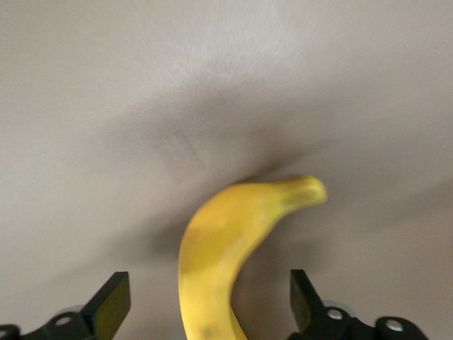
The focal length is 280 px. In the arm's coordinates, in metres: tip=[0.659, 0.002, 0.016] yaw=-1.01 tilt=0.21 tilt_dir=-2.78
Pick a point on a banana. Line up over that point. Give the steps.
Banana: at (228, 227)
Where the gripper would land: (211, 276)
Gap right in the image ≈ 0.011 m
Gap up in the image ≈ 0.033 m
Image right, in the arm's axes = (cos(yaw), sin(yaw)) = (cos(-1.01), sin(-1.01)) = (0.532, -0.847)
Image up, in the arm's axes = (-sin(yaw), cos(yaw)) = (0.847, 0.532)
Move = gap right × image right + gap up × image up = 0.011 × (0.532, -0.847) + 0.033 × (0.847, 0.532) = (0.034, 0.008) m
Goal = tip + move = (0.659, 0.002) + (0.034, 0.008) = (0.693, 0.010) m
Distance to move = √(0.034² + 0.008²) = 0.035 m
Lined up to begin with (within 0.02 m)? 0.035 ≥ 0.02, so no
